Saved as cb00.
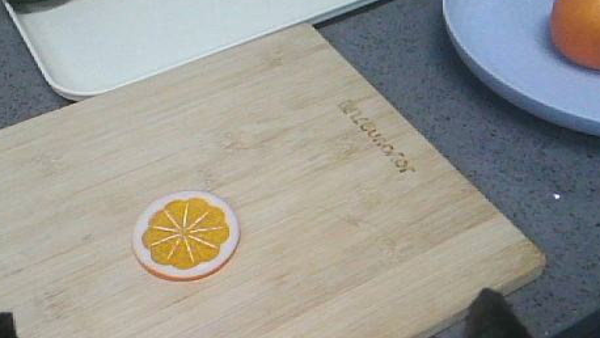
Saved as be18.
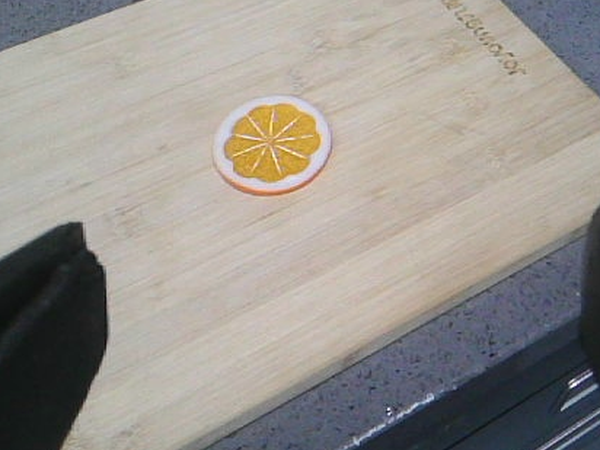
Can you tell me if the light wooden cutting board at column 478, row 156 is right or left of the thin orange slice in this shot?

right

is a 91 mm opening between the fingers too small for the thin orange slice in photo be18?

no

